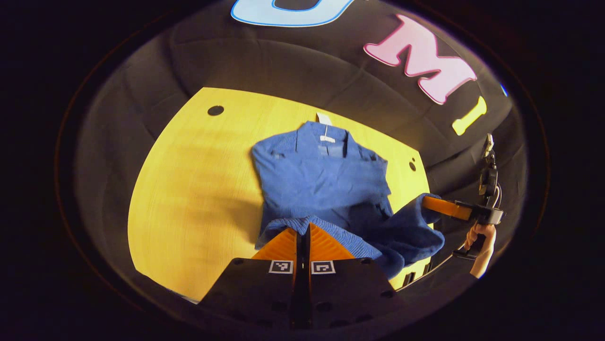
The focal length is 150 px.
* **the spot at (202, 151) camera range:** 13.3 in.
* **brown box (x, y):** Not visible.
